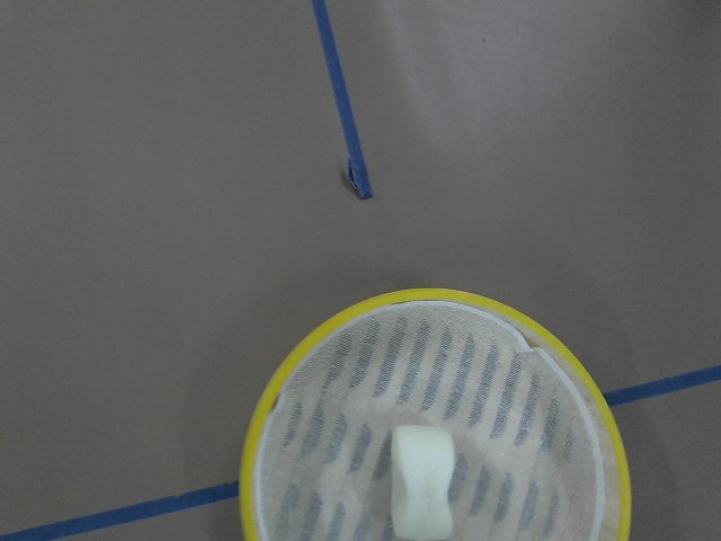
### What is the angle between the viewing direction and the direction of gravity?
12°

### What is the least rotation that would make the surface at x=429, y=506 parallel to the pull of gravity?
86°

